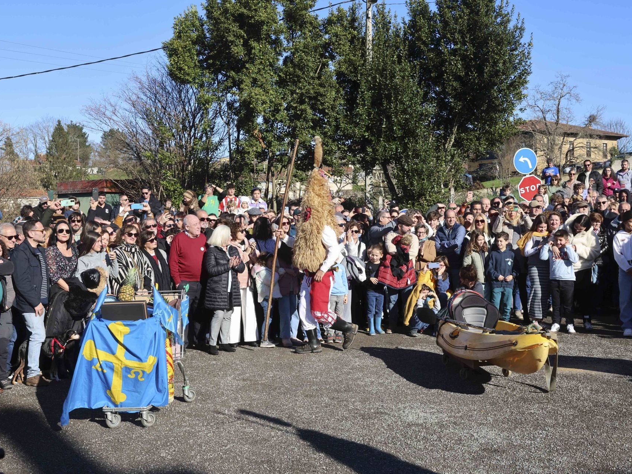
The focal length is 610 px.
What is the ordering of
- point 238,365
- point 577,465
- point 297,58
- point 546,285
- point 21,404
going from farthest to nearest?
point 297,58 → point 546,285 → point 238,365 → point 21,404 → point 577,465

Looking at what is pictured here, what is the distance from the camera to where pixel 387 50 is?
20679 millimetres

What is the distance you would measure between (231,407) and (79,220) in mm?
5025

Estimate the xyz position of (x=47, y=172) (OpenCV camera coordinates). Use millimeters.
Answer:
(-19198, -4629, 44287)

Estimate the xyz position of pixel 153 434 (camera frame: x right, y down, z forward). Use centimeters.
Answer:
(-146, 177, 554)

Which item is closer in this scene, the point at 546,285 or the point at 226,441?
the point at 226,441

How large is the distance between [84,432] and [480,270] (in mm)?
6810

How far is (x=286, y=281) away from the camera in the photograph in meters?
9.31

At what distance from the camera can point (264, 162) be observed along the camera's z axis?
23164 millimetres

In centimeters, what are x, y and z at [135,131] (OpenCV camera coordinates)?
(-723, -424, 2473)

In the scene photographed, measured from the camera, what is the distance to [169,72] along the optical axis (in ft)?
73.7

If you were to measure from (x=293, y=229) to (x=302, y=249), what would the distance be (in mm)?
1898

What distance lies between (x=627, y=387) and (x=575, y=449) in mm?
2239

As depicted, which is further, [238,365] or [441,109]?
[441,109]

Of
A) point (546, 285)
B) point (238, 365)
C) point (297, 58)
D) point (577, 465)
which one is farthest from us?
point (297, 58)

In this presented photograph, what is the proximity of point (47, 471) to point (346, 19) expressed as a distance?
20.2 meters

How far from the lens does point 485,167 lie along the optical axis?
1933 inches

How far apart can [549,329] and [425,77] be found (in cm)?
1380

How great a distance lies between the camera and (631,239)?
9.56 metres

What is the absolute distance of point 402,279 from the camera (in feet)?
33.5

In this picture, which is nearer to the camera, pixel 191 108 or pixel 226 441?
pixel 226 441

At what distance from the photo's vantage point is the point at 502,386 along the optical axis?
22.8 feet

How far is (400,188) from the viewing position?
21123mm
